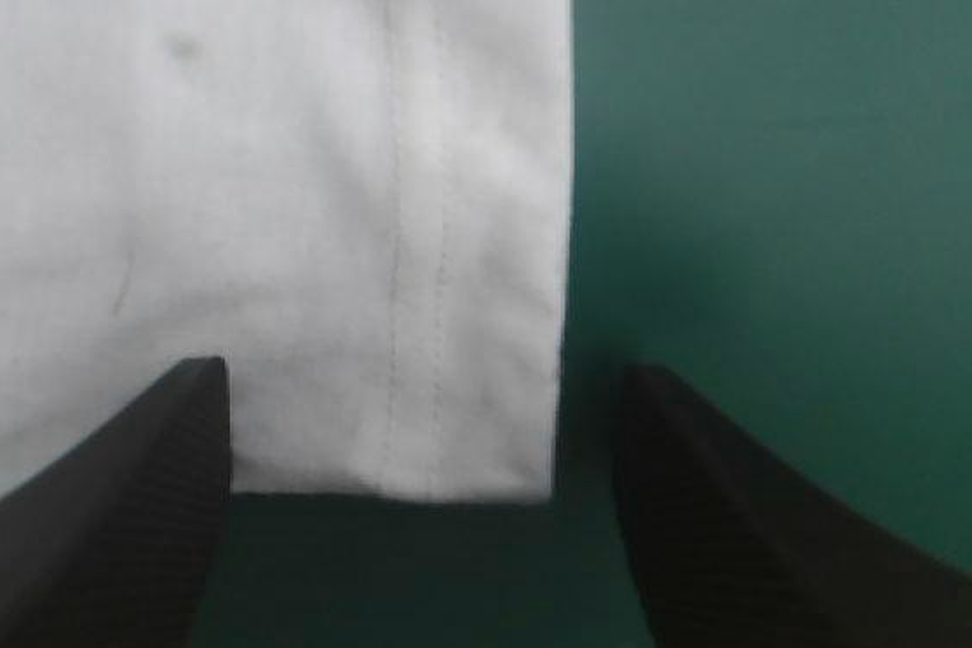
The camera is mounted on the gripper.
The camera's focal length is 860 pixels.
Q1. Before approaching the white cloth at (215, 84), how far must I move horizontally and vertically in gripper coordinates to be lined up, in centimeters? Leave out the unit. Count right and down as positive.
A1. (-2.7, -4.7)

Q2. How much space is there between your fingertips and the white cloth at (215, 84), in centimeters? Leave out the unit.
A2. 5.5

